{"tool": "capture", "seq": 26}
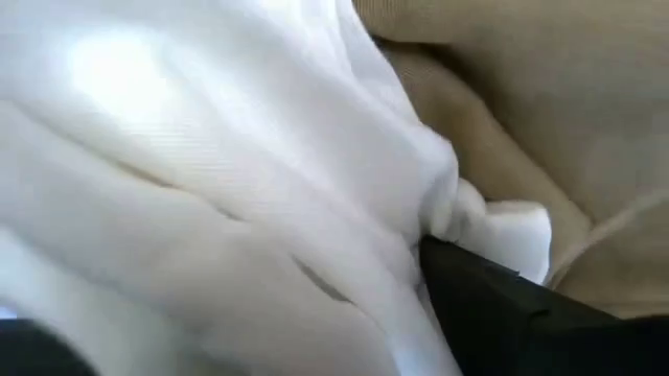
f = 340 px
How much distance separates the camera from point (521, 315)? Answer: 0.064 meters
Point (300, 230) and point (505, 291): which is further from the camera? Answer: point (300, 230)
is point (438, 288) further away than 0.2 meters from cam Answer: no
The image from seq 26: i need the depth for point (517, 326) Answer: 0.065 meters
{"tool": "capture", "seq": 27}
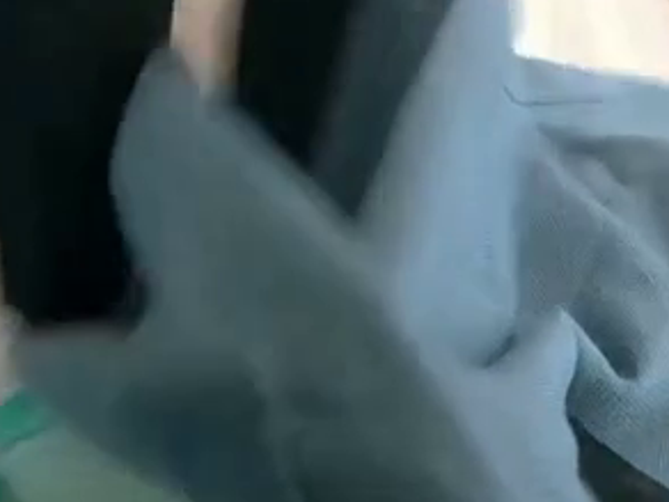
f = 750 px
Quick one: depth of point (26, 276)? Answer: 0.080 meters
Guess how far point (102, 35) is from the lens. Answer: 0.078 meters
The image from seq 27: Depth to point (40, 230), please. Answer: 0.078 meters
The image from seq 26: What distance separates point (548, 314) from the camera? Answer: 0.060 meters
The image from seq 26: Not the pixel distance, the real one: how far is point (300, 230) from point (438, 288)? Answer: 0.044 meters
